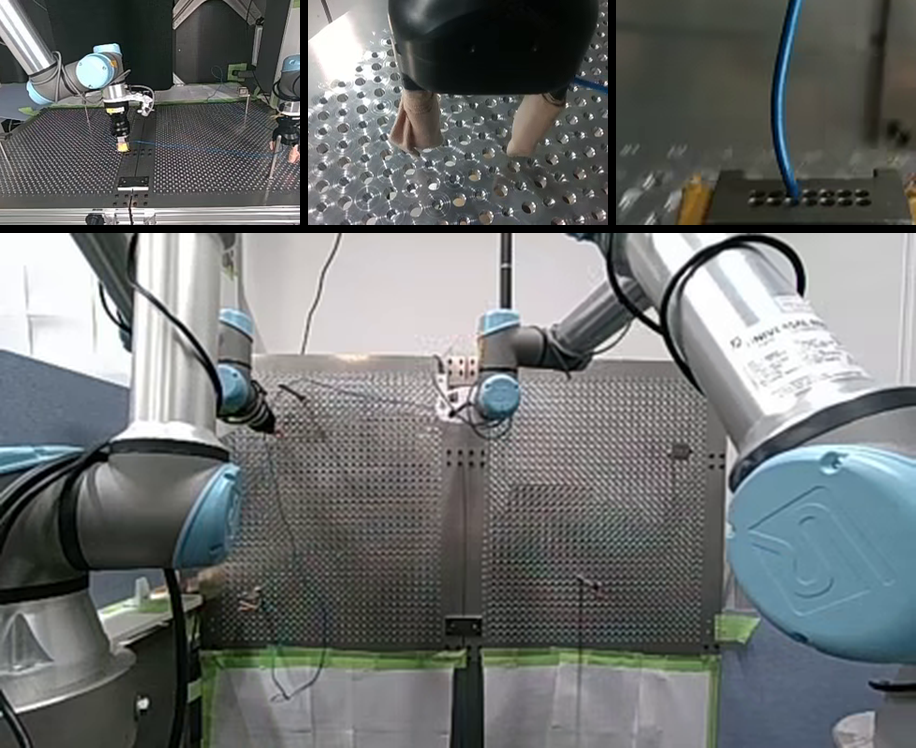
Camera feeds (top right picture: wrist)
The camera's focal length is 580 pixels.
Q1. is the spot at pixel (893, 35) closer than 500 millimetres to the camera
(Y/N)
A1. Y.

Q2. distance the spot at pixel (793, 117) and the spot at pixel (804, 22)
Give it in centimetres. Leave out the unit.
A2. 4.2

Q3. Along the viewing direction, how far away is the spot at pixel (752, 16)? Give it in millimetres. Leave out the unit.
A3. 240

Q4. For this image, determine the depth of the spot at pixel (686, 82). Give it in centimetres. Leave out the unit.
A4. 24.8

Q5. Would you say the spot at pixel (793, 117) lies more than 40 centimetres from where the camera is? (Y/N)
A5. N.

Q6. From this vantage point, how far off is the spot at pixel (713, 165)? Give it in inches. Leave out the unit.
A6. 10.2

